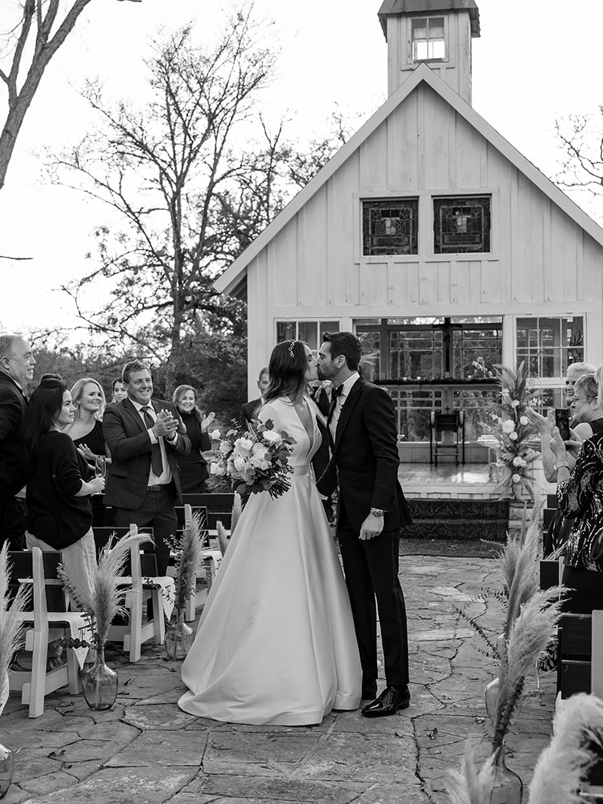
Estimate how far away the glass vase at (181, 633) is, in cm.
761.3
